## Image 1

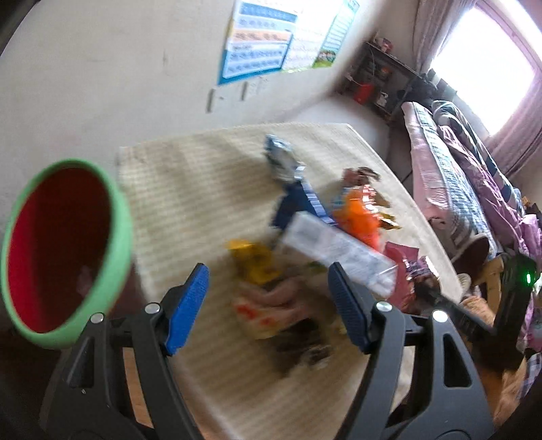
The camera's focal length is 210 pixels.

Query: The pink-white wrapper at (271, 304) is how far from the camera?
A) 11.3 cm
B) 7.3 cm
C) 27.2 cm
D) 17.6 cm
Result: D) 17.6 cm
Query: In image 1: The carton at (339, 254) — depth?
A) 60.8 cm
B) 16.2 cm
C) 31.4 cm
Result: B) 16.2 cm
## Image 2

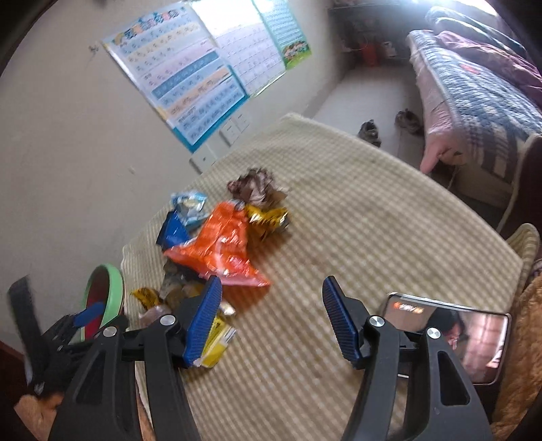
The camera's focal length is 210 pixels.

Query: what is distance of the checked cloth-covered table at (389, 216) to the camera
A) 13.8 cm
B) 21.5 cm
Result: B) 21.5 cm
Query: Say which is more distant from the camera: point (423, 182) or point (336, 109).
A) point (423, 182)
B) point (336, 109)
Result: B) point (336, 109)
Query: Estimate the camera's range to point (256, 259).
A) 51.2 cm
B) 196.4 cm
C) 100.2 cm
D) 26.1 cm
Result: D) 26.1 cm
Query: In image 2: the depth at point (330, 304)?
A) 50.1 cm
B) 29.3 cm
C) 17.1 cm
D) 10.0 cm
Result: D) 10.0 cm
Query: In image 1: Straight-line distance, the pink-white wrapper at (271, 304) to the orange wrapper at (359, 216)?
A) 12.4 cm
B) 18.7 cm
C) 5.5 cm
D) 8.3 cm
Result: A) 12.4 cm
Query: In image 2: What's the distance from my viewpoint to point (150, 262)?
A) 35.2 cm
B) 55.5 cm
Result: A) 35.2 cm
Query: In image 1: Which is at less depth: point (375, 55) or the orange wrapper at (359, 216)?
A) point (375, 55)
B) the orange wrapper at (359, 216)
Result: B) the orange wrapper at (359, 216)
